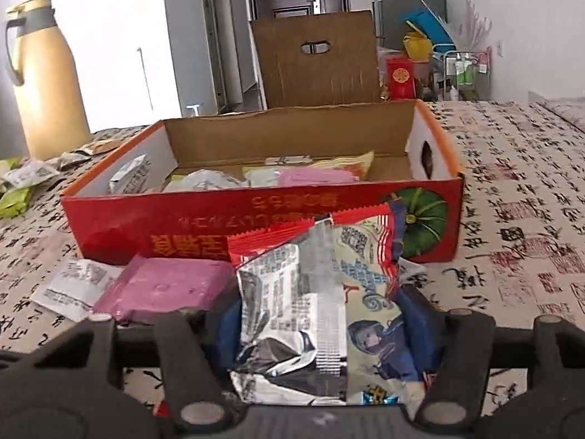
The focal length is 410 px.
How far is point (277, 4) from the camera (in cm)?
441.2
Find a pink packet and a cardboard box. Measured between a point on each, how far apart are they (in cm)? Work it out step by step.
Pink packet: at (291, 174), depth ≈ 35.4 cm
Cardboard box: at (212, 144), depth ≈ 50.5 cm
Gap in the image plane ≈ 12.3 cm
Depth gap = 50.5 - 35.4 = 15.1 cm
Straight-line distance = √(gap in the image plane² + depth gap²) = √(12.3² + 15.1²) = 19.5 cm
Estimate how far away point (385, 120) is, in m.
0.475
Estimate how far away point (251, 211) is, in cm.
28.4
